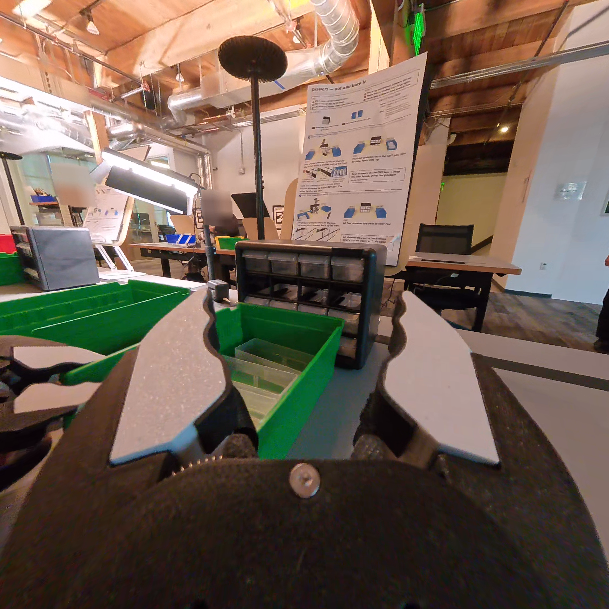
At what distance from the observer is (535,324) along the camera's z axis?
2722mm

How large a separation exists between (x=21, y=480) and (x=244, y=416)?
33.0cm

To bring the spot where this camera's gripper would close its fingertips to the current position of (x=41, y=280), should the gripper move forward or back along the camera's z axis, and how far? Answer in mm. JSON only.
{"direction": "forward", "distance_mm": 712}

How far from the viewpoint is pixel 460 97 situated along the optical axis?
16.118 feet

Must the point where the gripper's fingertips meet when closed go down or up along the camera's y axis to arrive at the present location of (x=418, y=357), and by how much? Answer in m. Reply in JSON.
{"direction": "down", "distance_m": 0.026}

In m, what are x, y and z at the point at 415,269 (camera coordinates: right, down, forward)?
(0.785, -0.247, 1.816)

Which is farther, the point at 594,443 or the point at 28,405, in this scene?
the point at 594,443

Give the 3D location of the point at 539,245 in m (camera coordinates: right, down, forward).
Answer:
(3.362, -0.848, 3.663)

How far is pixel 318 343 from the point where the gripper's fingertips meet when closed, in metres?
0.309

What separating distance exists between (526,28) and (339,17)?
9.949 feet

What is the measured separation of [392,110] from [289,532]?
28.69 inches

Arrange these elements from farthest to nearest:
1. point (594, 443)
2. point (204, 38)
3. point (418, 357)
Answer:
1. point (204, 38)
2. point (594, 443)
3. point (418, 357)

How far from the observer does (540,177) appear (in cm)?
348.3

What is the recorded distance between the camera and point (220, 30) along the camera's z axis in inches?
118.83

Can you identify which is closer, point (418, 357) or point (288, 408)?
point (418, 357)

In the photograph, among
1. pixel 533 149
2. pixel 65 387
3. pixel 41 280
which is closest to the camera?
pixel 65 387

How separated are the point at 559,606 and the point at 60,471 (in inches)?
3.66

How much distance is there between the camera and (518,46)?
3632 mm

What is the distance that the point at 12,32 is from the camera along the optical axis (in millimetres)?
3268

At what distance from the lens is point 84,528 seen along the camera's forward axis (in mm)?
46

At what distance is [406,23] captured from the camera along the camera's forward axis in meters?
2.683

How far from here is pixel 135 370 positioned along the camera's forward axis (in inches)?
3.07

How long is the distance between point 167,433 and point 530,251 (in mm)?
5015

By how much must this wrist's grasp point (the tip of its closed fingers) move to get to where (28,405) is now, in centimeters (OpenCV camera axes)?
(-22.9, 9.2, 6.8)

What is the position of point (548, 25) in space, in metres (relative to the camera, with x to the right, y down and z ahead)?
(3.127, -3.565, 3.269)

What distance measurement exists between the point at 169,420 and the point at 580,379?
661mm

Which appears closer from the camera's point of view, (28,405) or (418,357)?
(418,357)
